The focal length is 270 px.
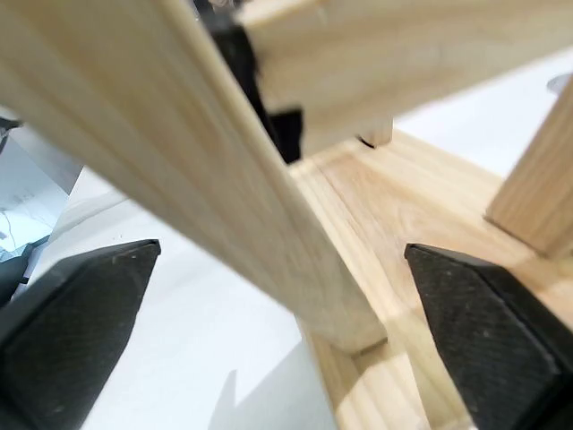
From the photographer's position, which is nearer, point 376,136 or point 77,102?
point 77,102

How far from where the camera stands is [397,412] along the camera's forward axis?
104mm

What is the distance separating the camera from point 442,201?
0.545 ft

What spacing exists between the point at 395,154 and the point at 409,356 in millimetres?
180

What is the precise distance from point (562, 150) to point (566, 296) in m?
0.06

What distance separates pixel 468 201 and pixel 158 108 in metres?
0.17

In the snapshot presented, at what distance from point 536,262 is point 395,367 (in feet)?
0.27

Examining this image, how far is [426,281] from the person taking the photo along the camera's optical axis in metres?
0.09

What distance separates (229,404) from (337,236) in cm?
10.9

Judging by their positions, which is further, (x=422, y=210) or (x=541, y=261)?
(x=422, y=210)

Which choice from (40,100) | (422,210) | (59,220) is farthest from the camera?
(59,220)

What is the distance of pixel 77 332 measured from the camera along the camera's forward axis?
6.1 centimetres

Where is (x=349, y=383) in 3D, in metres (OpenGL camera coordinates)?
(0.028, -0.067, -0.118)

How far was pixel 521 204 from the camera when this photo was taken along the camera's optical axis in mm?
124

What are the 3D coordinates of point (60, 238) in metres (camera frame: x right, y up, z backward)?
(-0.283, -0.010, -0.341)

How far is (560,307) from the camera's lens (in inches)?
4.30

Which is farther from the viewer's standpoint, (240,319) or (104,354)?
(240,319)

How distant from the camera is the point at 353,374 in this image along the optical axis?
120 millimetres

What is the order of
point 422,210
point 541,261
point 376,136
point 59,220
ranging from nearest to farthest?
point 541,261, point 422,210, point 376,136, point 59,220

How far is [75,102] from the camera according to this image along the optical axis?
0.156 feet

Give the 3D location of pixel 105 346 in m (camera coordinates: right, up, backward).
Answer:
(-0.047, -0.030, -0.070)

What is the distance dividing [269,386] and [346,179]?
154 millimetres

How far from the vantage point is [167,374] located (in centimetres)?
15.4
